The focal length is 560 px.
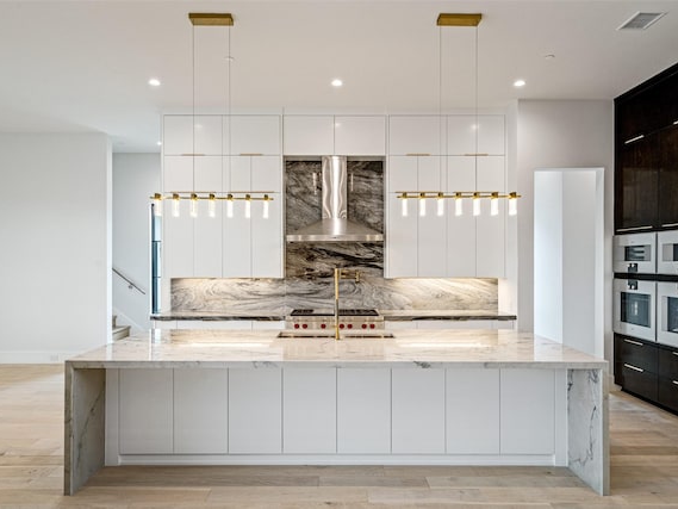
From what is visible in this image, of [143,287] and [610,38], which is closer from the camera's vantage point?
[610,38]

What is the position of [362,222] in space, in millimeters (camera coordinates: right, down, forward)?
(265, -358, 6275)

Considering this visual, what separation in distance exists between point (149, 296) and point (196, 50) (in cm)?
513

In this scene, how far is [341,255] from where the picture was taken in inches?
250

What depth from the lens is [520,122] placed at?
5650 mm

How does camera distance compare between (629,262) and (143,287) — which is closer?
(629,262)

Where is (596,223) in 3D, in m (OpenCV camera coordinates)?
(2.65, -0.32, 5.82)

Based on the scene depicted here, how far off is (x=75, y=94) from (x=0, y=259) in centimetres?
293

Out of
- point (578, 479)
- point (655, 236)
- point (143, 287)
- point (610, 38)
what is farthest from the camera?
point (143, 287)

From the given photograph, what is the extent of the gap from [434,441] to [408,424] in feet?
0.64

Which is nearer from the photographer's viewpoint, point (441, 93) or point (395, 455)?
point (395, 455)

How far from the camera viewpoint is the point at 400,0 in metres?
3.43

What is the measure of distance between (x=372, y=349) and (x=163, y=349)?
1.25m

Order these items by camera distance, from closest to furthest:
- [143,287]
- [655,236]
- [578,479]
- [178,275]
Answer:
[578,479]
[655,236]
[178,275]
[143,287]

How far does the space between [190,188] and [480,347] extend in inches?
145

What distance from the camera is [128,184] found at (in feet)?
27.7

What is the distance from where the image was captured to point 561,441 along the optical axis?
3.56 meters

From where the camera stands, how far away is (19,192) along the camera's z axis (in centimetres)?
712

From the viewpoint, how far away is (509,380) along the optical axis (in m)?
3.55

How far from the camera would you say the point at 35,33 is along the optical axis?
3919 mm

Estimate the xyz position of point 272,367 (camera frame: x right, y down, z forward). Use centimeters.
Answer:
(-36, 61, 301)

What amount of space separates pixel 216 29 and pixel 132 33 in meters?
0.59

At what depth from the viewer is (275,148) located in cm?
595
